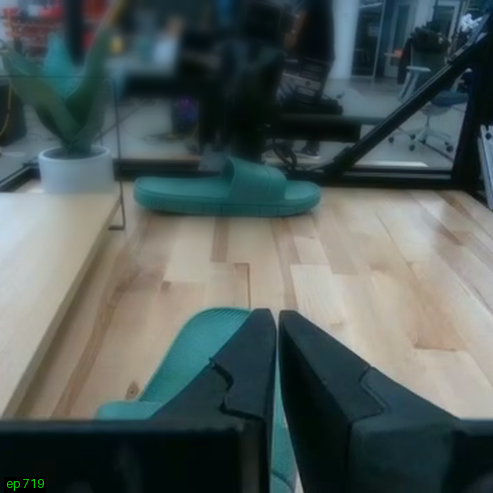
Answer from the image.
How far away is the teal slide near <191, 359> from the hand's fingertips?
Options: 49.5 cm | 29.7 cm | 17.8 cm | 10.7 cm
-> 17.8 cm
